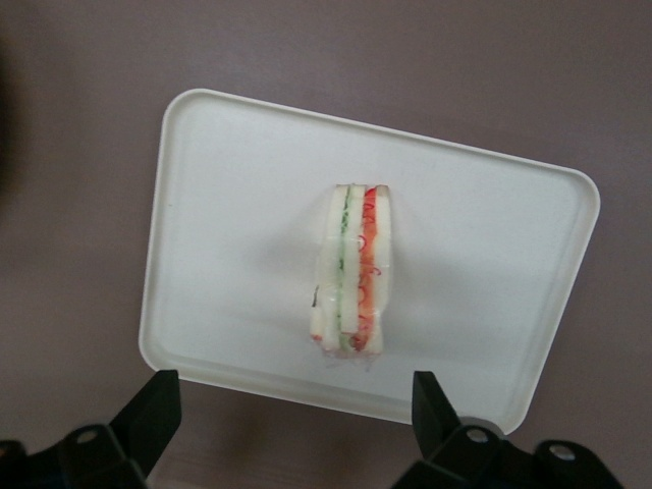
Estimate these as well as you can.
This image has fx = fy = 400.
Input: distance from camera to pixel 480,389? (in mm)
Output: Maybe 382 mm.
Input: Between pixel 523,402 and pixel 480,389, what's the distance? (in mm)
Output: Straight line: 43 mm.
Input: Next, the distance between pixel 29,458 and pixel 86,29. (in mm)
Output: It's about 347 mm.
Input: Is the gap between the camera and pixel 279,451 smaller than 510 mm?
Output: yes
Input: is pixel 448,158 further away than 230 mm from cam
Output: yes
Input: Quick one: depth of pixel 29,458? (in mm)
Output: Depth: 104 mm.
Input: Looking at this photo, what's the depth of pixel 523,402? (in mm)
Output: The depth is 381 mm.
